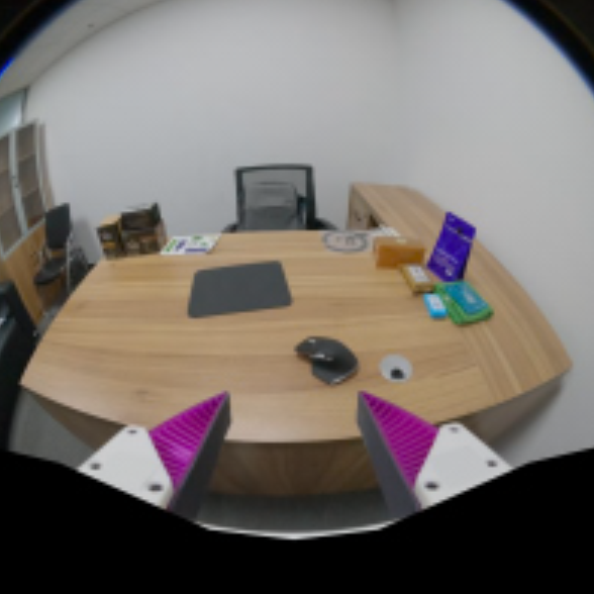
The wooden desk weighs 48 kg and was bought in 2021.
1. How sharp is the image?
Slightly blurry, low resolution
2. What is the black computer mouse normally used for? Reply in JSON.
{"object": "computer mouse", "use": "moving a cursor and clicking on a computer"}
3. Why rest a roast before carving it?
Resting helps the meat keep its juices when it is cut.
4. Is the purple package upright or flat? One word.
Upright
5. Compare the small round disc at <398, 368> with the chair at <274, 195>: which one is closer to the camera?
the small round disc
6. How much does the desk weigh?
48 kg
